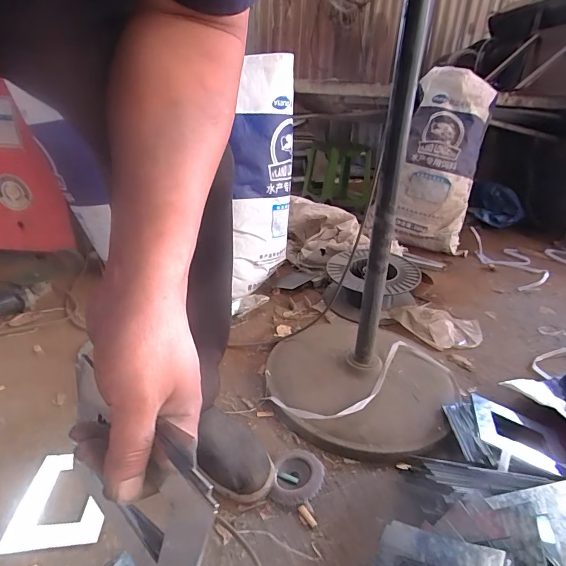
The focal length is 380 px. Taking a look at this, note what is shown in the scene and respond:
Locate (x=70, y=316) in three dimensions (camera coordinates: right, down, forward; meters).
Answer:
(-0.571, 0.091, 1.022)

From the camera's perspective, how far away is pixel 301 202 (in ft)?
4.64

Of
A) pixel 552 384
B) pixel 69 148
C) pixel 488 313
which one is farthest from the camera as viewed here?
pixel 488 313

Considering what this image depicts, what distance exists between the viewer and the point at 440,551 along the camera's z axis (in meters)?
0.41

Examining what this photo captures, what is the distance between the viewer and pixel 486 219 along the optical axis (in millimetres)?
2013

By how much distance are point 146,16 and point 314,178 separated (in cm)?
229.3

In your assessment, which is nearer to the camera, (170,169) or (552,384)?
(170,169)

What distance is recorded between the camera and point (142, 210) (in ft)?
0.82

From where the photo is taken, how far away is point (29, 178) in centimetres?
115.5

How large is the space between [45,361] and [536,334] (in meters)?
1.29

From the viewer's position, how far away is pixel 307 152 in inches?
104.69

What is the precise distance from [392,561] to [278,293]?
0.84 meters

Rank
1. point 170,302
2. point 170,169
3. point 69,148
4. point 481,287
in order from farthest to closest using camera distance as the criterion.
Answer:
point 481,287
point 69,148
point 170,169
point 170,302

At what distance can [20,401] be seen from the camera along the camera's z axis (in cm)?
75.1

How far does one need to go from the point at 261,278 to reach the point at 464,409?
0.67 metres

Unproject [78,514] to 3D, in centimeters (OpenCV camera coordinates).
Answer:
(-28.8, 32.5, 53.7)

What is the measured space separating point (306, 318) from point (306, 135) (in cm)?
196.3

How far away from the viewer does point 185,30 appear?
0.924ft

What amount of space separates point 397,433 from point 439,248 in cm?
113.2

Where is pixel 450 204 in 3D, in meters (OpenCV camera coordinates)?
(0.684, -0.318, 1.554)

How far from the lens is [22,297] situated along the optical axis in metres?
1.00

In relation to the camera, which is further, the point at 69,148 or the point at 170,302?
the point at 69,148

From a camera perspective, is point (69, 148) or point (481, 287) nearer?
point (69, 148)
